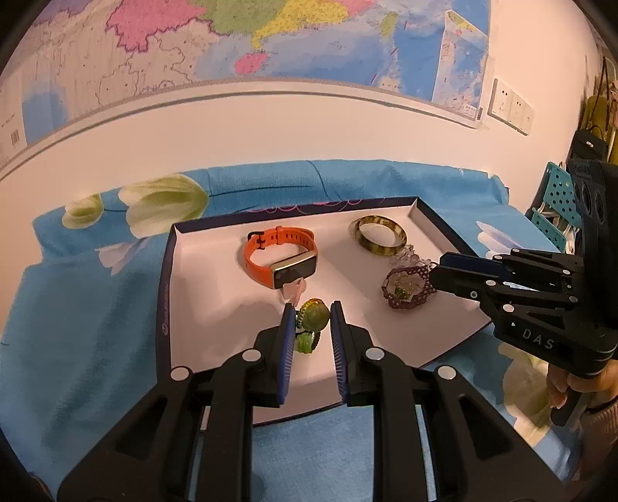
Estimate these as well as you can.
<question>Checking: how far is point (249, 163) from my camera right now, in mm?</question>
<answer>It's 282 mm away.</answer>
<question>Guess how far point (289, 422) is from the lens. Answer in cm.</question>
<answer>Close to 11.9 cm.</answer>
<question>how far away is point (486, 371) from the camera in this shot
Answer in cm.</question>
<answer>The camera is 14.4 cm from point (486, 371).</answer>
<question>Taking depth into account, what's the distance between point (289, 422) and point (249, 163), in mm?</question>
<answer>Around 279 mm, point to point.</answer>
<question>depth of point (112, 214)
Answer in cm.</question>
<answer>Point (112, 214) sits about 22.8 cm away.</answer>
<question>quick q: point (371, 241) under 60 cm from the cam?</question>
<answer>yes</answer>
